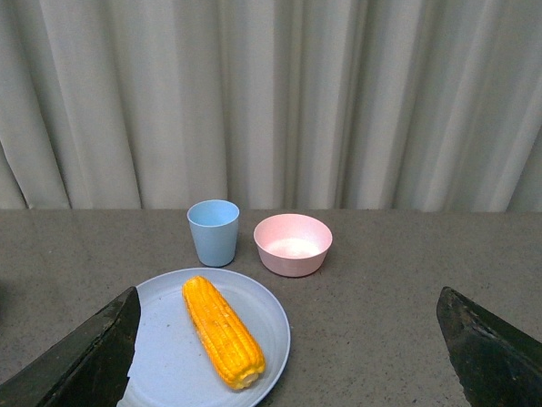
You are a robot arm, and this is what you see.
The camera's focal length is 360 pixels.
**Question:** To line the hand up with the corn seen at column 235, row 355, how far left or right, and how far up or down?
**Answer:** 0.9 in left / 9.2 in down

**Question:** Report the distance the corn seen at column 235, row 355 lies ahead of the fingertips along the gripper's heading.
**Answer:** 6.6 in

